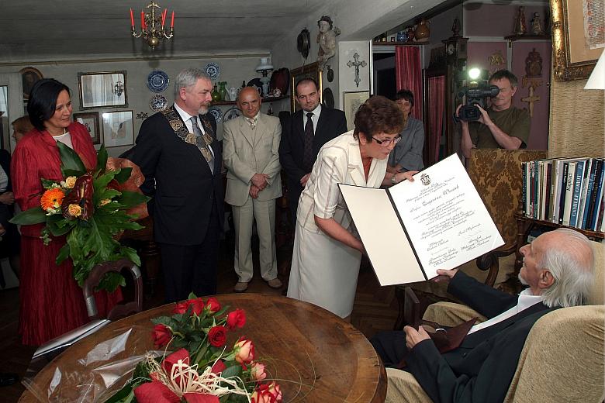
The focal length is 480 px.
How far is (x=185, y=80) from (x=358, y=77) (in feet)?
7.35

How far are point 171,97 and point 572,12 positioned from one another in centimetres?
542

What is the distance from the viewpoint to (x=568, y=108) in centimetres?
235

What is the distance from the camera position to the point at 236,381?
106 cm

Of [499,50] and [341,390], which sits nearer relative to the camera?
[341,390]

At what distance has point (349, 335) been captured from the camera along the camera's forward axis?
160 centimetres

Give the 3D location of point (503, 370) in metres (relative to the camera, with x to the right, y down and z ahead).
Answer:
(0.58, 0.49, 1.39)

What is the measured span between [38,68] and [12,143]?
1187 mm

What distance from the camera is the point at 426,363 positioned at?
5.36 feet

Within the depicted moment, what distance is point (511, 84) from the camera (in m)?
3.44

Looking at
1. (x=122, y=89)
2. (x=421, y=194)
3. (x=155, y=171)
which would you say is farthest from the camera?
(x=122, y=89)

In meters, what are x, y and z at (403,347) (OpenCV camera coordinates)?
(0.43, 0.61, 2.03)

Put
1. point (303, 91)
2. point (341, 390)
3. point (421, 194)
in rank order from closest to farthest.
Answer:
point (341, 390), point (421, 194), point (303, 91)

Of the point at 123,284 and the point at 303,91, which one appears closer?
the point at 123,284

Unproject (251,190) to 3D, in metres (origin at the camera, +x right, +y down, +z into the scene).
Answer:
(-0.44, -0.10, 4.16)

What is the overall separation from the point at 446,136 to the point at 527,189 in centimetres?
410

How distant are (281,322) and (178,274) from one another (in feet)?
4.76

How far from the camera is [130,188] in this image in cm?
243

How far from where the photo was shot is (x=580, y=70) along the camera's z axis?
2.20 meters

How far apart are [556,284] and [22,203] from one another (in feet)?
7.80

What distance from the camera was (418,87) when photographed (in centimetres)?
648

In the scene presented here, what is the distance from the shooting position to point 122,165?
8.27 ft
